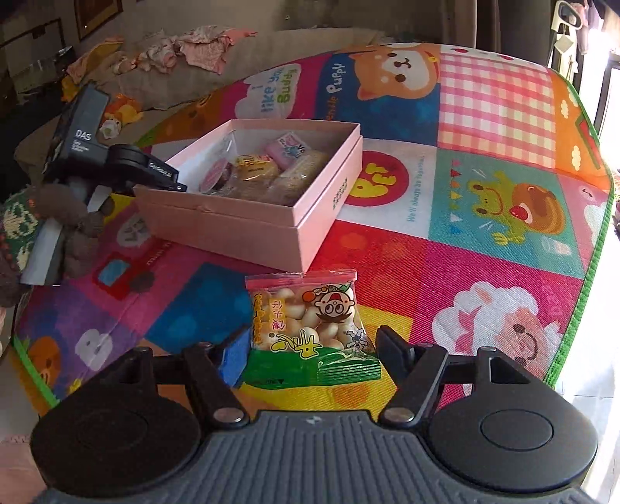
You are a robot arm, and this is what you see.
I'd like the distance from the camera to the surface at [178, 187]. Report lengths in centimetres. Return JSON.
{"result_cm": 28}

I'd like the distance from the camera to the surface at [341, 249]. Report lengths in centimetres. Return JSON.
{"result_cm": 27}

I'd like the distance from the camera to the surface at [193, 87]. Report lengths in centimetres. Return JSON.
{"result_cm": 114}

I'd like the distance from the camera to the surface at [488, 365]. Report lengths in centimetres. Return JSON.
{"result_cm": 7}

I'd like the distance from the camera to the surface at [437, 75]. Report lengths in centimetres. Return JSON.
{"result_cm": 35}

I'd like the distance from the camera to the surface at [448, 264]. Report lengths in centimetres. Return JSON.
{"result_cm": 25}

